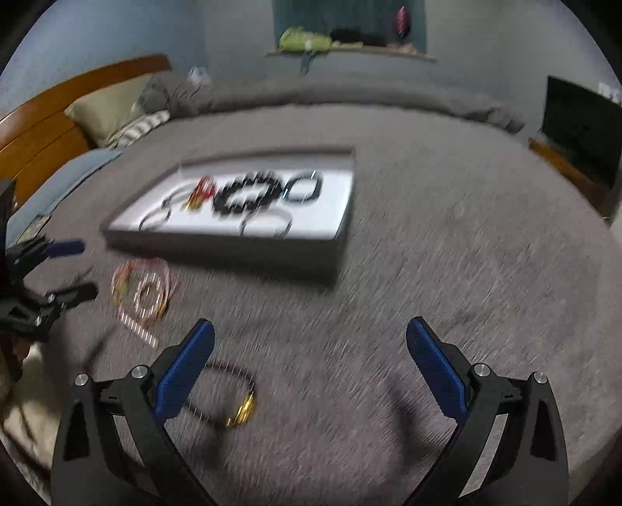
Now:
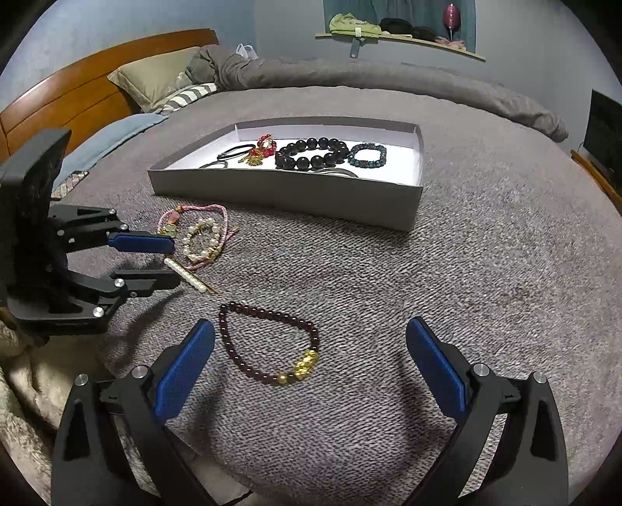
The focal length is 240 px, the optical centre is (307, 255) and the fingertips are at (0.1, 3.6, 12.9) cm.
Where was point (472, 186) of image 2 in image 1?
[413, 205]
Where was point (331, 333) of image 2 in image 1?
[267, 380]
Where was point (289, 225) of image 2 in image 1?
[223, 276]
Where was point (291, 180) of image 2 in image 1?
[222, 236]
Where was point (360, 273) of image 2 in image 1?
[290, 321]
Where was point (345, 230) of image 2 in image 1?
[274, 278]
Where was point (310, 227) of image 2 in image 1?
[242, 277]
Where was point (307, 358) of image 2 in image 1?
[248, 403]
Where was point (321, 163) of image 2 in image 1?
[255, 206]
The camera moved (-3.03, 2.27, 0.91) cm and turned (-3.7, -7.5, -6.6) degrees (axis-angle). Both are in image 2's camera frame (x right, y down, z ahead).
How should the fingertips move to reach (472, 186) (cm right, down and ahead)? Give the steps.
Same point in image 1: (413, 205)
Lens distortion: too large to triangulate
Depth ≈ 20.3 cm
Right of the camera ≈ 17.6 cm
Down from the camera ≈ -7.4 cm
From the fingertips = (right, down, depth) - fingertips = (17.6, -7.4, 20.3) - (0.1, 3.6, 12.9) = (17.5, -11.0, 7.4) cm
Would closing now pinch that exact spot? no
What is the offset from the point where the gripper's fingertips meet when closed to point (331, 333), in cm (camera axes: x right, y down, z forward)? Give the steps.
Same point in image 1: (267, 380)
Lens distortion: too large to triangulate
Depth ≈ 13.8 cm
Right of the camera ≈ 1.4 cm
Down from the camera ≈ 4.7 cm
From the fingertips = (right, down, depth) - fingertips = (1.4, 4.7, 13.8) - (0.1, 3.6, 12.9) = (1.3, 1.1, 0.9) cm
Would closing now pinch that exact spot? maybe
